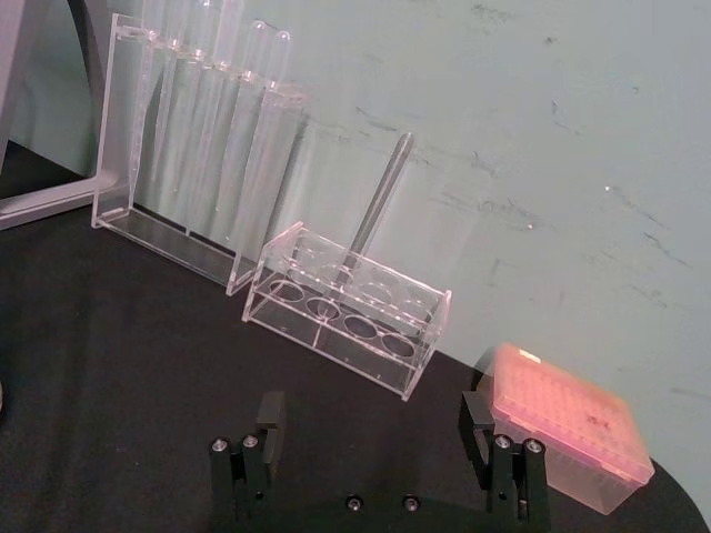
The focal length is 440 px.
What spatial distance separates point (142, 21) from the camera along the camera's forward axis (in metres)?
0.352

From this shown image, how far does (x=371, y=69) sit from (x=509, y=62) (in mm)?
108

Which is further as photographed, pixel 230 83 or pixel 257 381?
pixel 230 83

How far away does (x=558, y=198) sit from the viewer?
0.355 metres

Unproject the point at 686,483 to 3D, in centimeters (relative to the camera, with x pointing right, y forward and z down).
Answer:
(31.3, 40.8, 20.4)

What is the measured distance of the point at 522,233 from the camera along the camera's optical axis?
1.226 ft

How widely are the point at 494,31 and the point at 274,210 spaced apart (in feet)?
0.808

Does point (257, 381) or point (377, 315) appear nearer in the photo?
point (257, 381)

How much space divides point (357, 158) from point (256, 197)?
110mm

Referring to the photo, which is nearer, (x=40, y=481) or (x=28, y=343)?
(x=40, y=481)

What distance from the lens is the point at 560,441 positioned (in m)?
0.315

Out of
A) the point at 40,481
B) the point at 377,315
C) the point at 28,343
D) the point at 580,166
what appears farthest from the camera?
the point at 377,315

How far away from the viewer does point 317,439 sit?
299mm

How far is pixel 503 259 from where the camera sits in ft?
1.269

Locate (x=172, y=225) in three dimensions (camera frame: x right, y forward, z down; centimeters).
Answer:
(-19.1, 46.4, -4.4)

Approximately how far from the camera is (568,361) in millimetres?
403

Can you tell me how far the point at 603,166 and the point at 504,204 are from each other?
7.8 cm

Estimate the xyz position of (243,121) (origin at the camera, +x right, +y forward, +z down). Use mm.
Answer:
(-102, 410, -137)

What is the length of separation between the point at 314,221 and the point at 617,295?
277 millimetres

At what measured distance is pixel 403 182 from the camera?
1.273ft

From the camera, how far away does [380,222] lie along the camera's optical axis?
408 millimetres

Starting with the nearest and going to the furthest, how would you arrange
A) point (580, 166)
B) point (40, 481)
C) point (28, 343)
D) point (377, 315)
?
point (40, 481)
point (28, 343)
point (580, 166)
point (377, 315)

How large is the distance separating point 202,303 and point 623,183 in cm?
35.4
